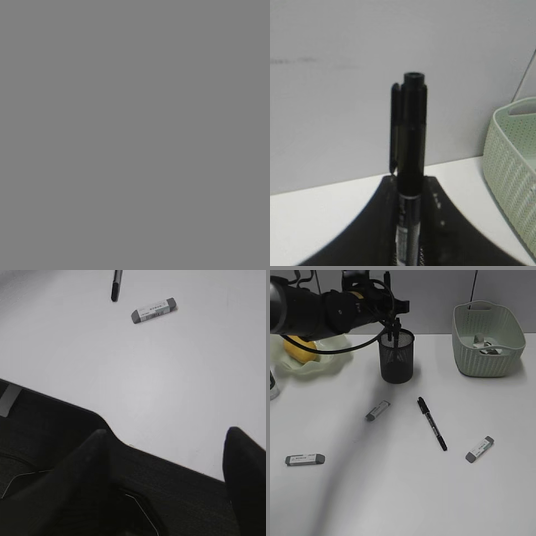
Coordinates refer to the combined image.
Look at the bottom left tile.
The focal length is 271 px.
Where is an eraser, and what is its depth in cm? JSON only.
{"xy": [153, 310], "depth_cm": 37.6}
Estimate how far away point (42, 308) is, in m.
0.40
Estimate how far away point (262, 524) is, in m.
0.08
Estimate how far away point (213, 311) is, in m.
0.38
